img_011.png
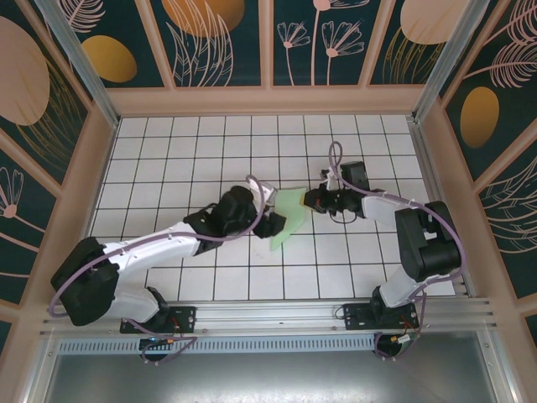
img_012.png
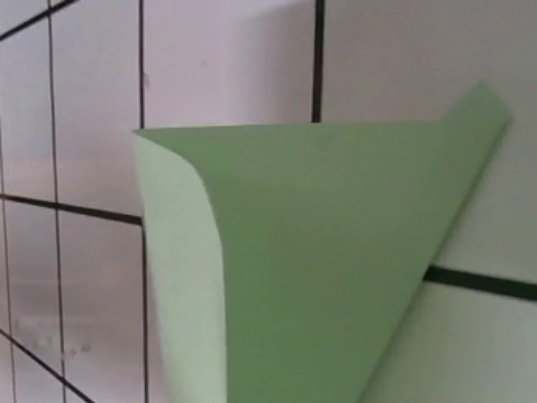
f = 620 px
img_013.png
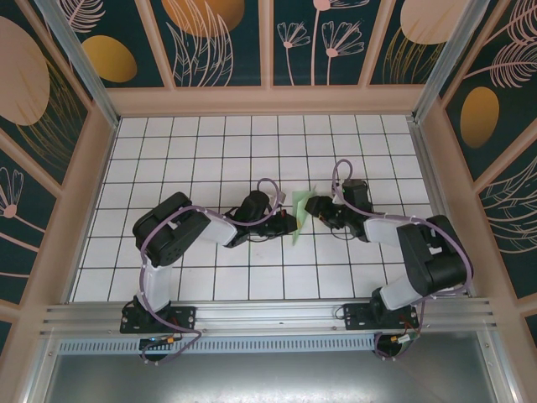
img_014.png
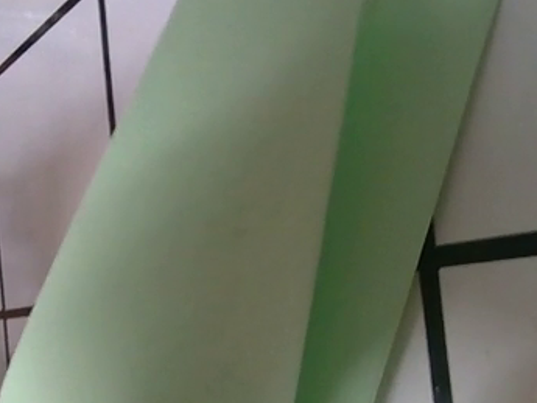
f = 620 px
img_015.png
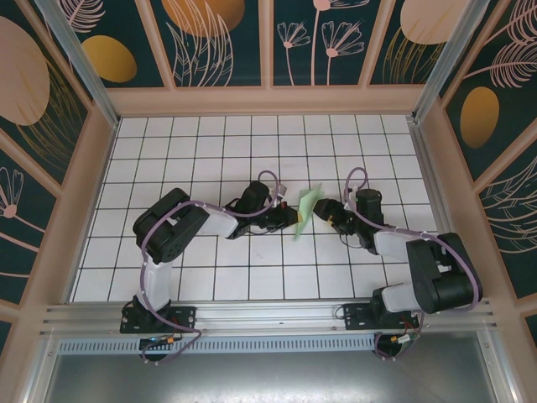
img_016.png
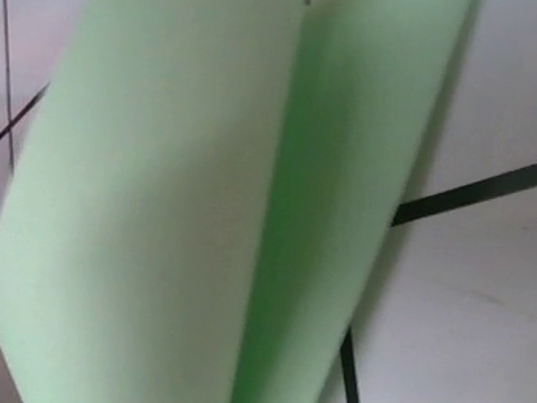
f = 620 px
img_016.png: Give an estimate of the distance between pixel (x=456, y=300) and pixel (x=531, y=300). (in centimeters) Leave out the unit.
1.4
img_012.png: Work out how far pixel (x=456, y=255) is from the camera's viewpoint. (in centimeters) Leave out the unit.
14.0
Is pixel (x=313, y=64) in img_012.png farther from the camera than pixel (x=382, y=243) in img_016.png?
Yes
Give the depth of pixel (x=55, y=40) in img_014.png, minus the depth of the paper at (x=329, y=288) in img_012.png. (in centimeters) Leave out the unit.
9.3
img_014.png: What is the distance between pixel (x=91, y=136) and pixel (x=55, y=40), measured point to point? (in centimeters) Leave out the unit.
4.3
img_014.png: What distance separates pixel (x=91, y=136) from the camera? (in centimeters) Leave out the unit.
19.8
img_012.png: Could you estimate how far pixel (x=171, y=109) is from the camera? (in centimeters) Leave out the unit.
23.2
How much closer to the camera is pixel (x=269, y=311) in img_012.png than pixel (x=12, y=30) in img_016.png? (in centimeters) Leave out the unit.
19.4
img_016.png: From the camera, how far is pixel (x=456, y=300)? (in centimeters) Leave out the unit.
11.7
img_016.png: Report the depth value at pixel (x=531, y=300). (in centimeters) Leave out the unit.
10.7
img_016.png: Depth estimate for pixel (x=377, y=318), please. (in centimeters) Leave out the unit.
13.0
